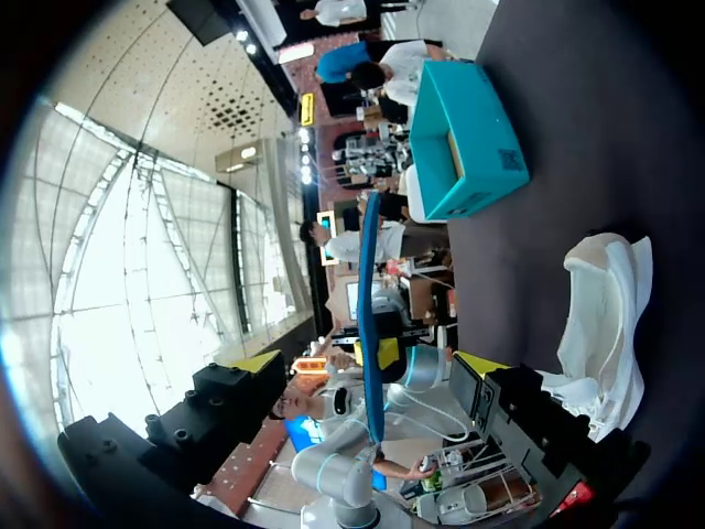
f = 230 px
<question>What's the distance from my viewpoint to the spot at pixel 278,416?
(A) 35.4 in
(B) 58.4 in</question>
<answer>A</answer>
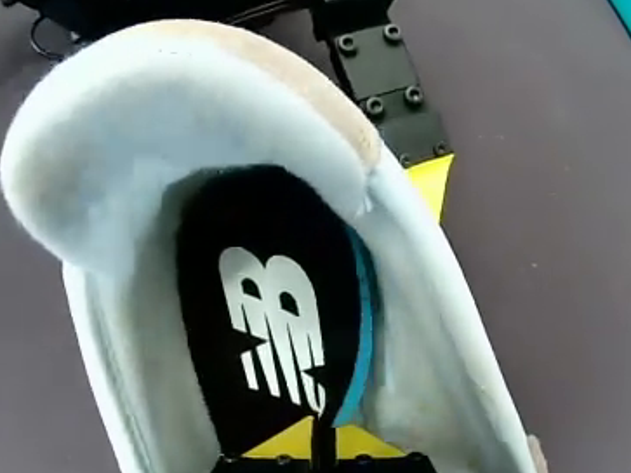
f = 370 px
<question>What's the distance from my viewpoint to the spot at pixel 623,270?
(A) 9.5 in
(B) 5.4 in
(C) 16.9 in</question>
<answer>B</answer>
